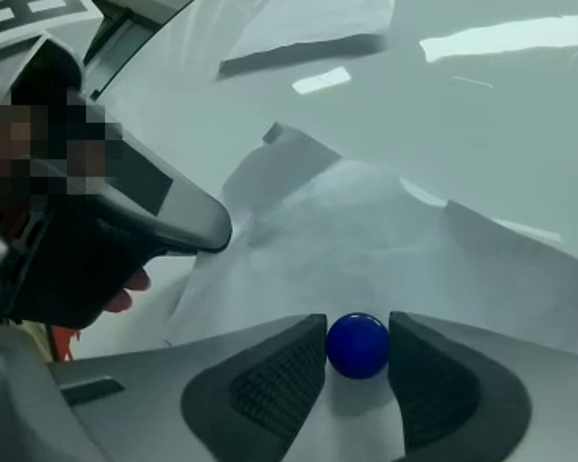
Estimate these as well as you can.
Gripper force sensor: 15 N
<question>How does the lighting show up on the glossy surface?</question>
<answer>Bright white reflections of lights show on the glossy surface, mostly toward the top right.</answer>
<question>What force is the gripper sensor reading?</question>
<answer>The gripper force sensor reads 15 N.</answer>
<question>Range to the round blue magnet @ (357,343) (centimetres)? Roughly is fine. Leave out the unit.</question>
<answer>10</answer>
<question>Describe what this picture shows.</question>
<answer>A gripper with dark textured fingertips holds a shiny blue round object over crumpled paper on a glossy white surface, while a hand holding a dark and grey device is at the left.</answer>
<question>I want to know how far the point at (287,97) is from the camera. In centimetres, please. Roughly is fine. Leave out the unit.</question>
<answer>19</answer>
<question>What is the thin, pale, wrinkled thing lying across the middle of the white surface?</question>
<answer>It looks like a crumpled sheet of paper.</answer>
